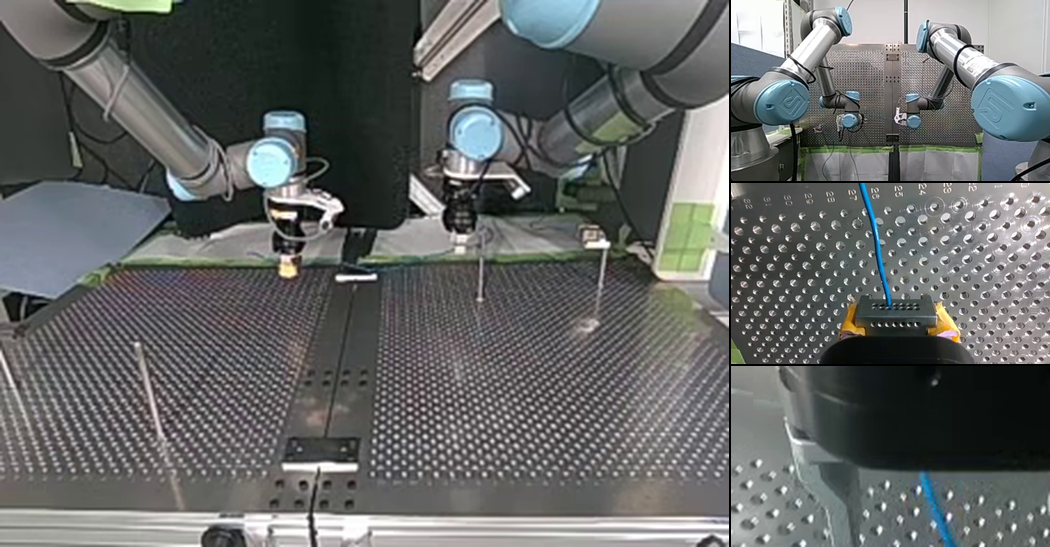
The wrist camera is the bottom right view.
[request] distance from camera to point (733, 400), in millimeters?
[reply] The camera is separated from point (733, 400) by 401 millimeters.
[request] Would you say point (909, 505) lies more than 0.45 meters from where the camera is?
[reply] No.
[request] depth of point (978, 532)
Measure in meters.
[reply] From where the picture was taken, point (978, 532) is about 0.329 meters away.
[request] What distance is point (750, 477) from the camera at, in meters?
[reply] Point (750, 477) sits 0.344 meters from the camera.
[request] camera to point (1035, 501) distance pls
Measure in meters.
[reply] Relative to the camera, point (1035, 501) sits at a depth of 0.356 meters.
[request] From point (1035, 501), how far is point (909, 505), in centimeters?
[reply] The estimated distance from point (909, 505) to point (1035, 501) is 8.3 centimeters.
